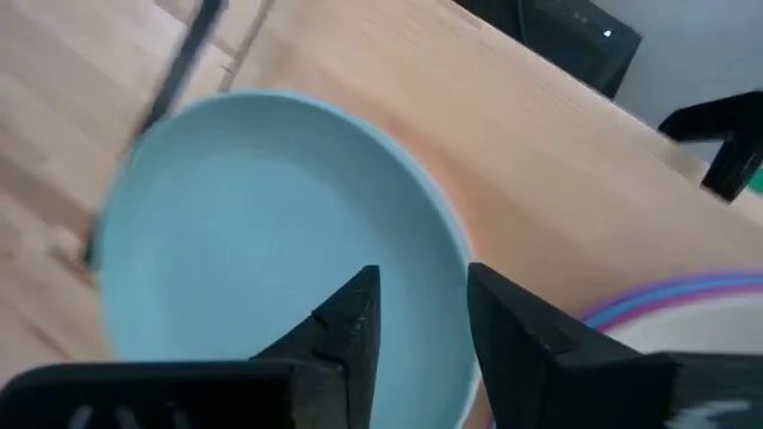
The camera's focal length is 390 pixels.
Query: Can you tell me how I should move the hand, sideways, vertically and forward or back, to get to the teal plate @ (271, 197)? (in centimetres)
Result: 6.4 centimeters to the left, 0.2 centimeters up, 7.2 centimeters forward.
